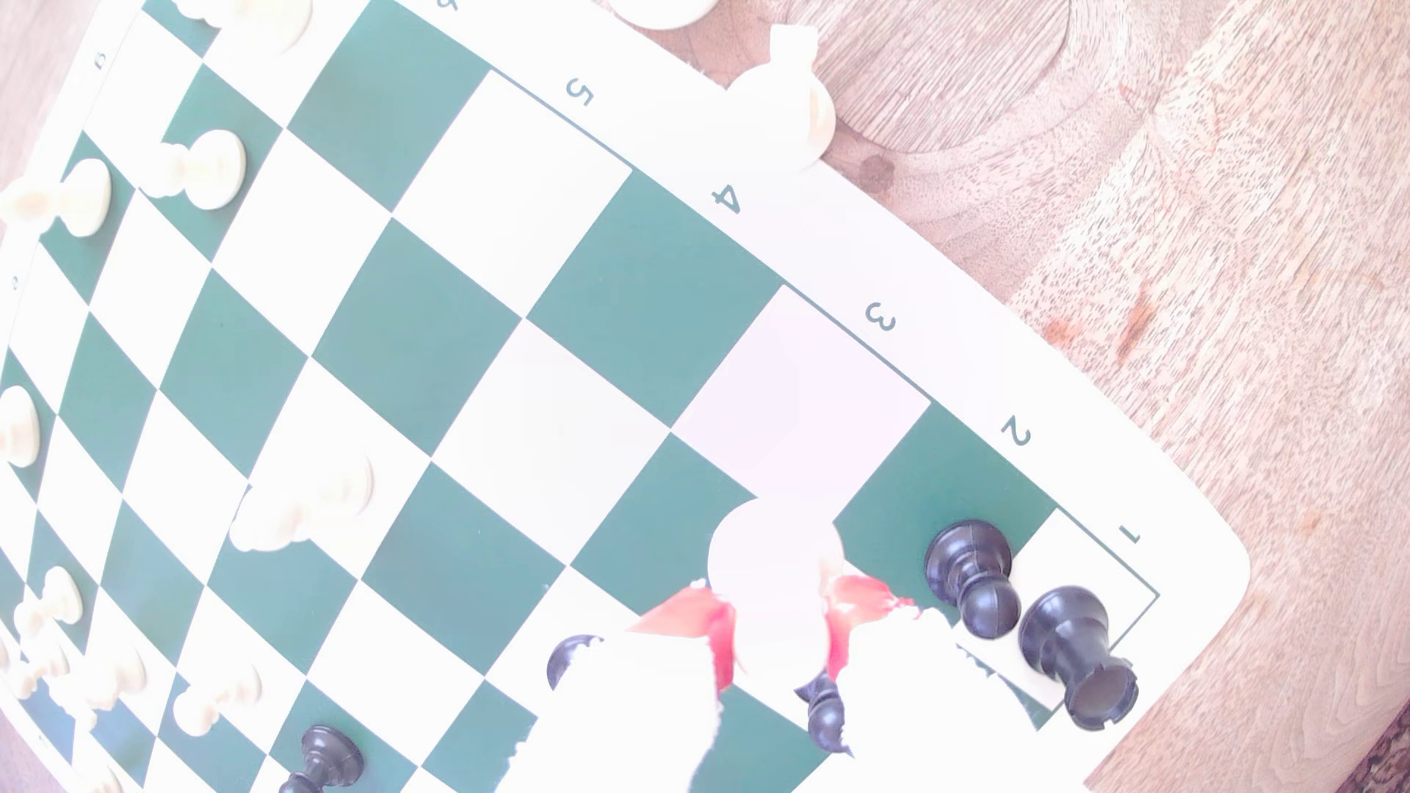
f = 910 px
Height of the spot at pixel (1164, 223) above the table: 0 cm
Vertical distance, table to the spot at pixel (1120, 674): 3 cm
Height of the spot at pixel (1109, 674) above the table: 3 cm
